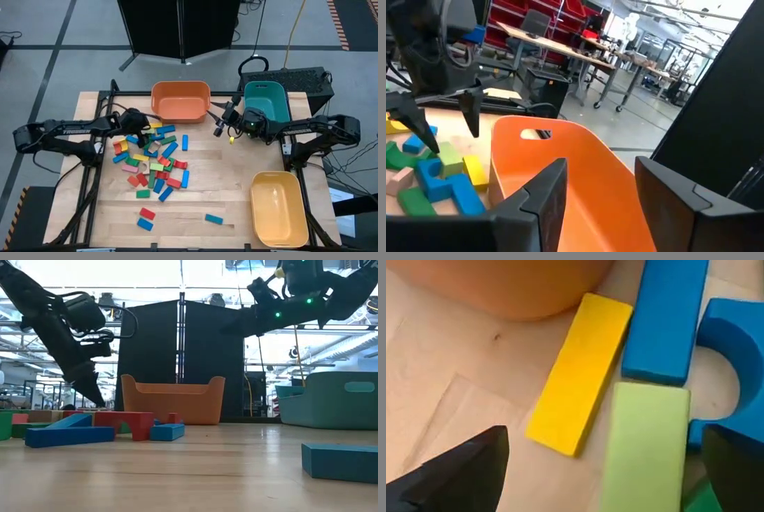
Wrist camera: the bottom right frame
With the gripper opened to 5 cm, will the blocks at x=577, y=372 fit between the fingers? yep
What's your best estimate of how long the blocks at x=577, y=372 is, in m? 0.075 m
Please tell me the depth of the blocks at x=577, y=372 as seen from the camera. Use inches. 5.9 in
